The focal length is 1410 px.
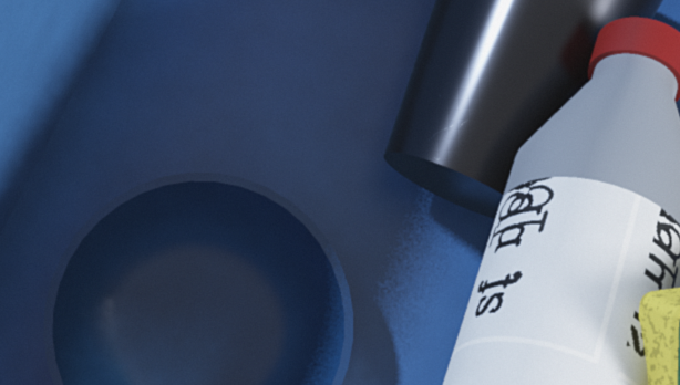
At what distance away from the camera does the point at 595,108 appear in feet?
1.347

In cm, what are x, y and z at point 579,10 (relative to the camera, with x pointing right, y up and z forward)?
(7.6, 5.8, 45.0)

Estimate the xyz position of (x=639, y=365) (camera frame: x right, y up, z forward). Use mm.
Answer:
(79, -45, 372)

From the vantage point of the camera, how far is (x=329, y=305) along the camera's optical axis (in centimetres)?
48.5

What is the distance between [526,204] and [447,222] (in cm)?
11.5

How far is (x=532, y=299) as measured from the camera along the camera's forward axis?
0.375m

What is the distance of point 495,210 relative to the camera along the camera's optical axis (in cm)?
47.9

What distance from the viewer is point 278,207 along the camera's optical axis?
1.582 feet

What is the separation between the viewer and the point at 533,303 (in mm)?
374

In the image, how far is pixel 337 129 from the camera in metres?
0.514

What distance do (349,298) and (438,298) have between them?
1.70 inches

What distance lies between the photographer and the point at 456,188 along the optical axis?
1.550 ft

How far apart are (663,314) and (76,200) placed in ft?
0.750

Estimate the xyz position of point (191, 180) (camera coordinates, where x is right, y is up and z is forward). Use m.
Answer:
(-0.051, 0.004, 0.480)

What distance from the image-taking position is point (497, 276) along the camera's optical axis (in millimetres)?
388
